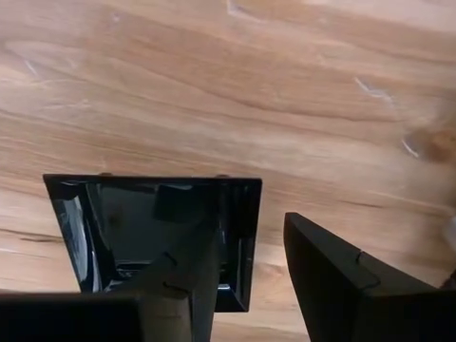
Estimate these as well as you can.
Operator: what in-plane offset gets the end effector aligned with the small square black plate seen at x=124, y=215 in the wrist cam view
(Unit: m) Round it. Number only. Count right and up as positive.
Robot: [-0.05, 0.00]
